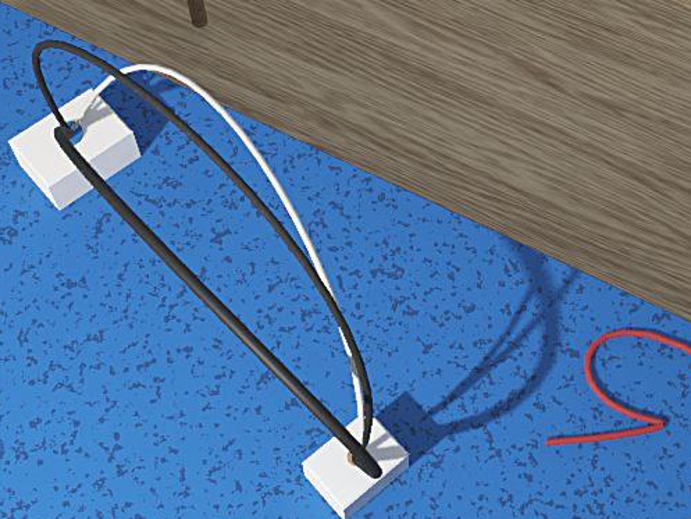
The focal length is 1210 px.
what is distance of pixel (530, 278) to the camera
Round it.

44 inches

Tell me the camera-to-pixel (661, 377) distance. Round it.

42 inches

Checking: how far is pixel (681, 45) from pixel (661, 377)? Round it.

46 inches

